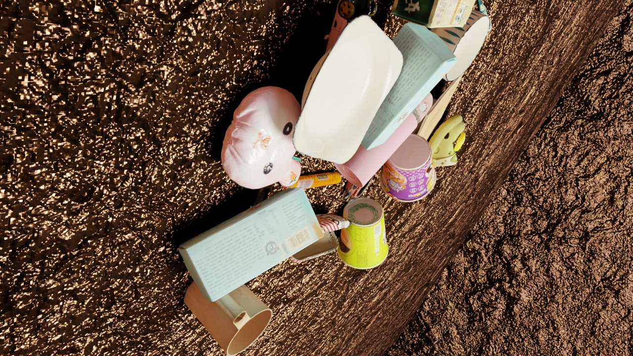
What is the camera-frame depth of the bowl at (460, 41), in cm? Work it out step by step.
Edges: (487, 15), (445, 80)
Actual size across the view ≈ 12.8 cm
Size in the image = sqrt((487 - 445)^2 + (80 - 15)^2) = 77 px
Focal length ≈ 450 px
Depth = focal length * actual size / size in the image = 450 * 12.8 / 77 = 74.8 cm
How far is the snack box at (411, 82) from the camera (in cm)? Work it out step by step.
Edges: (447, 46), (361, 143)
Actual size across the view ≈ 18.1 cm
Size in the image = sqrt((447 - 361)^2 + (143 - 46)^2) = 130 px
Depth = focal length * actual size / size in the image = 450 * 18.1 / 130 = 62.7 cm
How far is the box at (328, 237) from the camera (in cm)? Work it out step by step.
Edges: (329, 213), (299, 262)
Actual size across the view ≈ 10.1 cm
Size in the image = sqrt((329 - 299)^2 + (262 - 213)^2) = 57 px
Depth = focal length * actual size / size in the image = 450 * 10.1 / 57 = 79.7 cm
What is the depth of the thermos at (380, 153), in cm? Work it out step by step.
Edges: (339, 172), (432, 101)
Actual size across the view ≈ 19.8 cm
Size in the image = sqrt((432 - 339)^2 + (172 - 101)^2) = 117 px
Depth = focal length * actual size / size in the image = 450 * 19.8 / 117 = 76.2 cm
